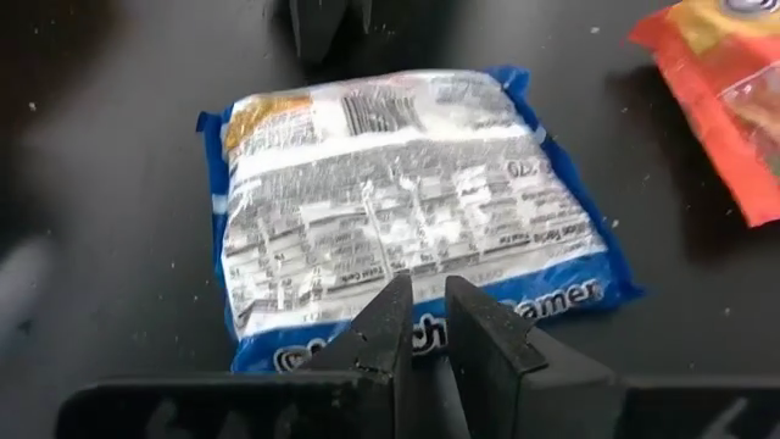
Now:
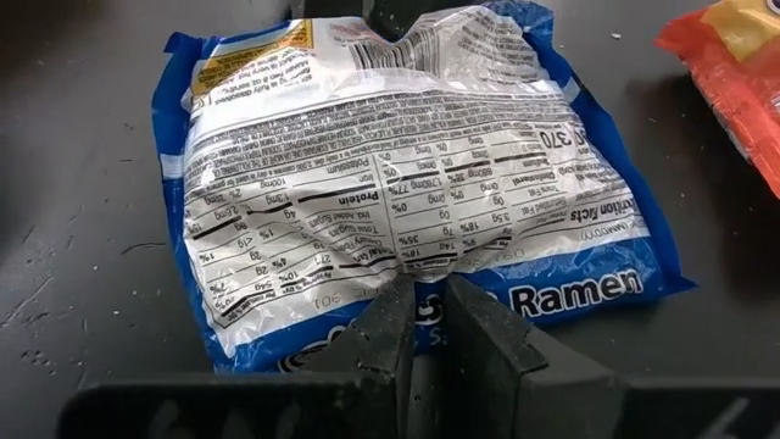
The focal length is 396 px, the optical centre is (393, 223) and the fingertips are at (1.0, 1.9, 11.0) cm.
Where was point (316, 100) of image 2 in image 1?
[322, 151]
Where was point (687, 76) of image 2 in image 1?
[656, 68]
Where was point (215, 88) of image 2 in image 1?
[241, 142]
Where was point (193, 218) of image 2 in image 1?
[229, 240]
